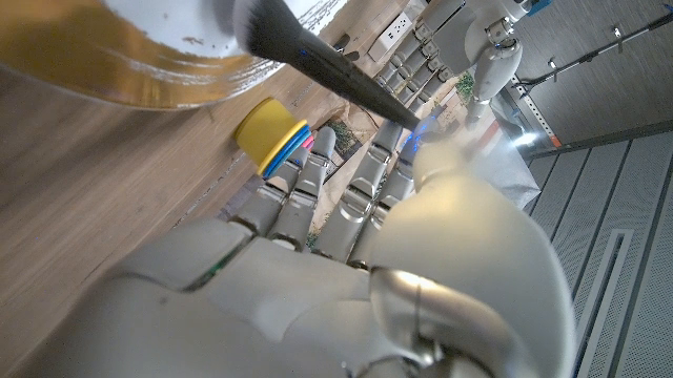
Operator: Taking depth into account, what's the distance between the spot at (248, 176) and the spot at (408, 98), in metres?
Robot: About 0.416 m.
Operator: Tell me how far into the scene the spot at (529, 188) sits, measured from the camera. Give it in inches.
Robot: Approximately 39.3 in.
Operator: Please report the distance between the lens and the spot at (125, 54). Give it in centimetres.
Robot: Roughly 8.0 cm from the viewpoint.
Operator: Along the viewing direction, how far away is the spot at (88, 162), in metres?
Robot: I'd say 0.114 m.
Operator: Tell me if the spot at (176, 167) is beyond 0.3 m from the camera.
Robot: no
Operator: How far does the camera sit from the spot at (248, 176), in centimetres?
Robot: Approximately 59.0 cm.
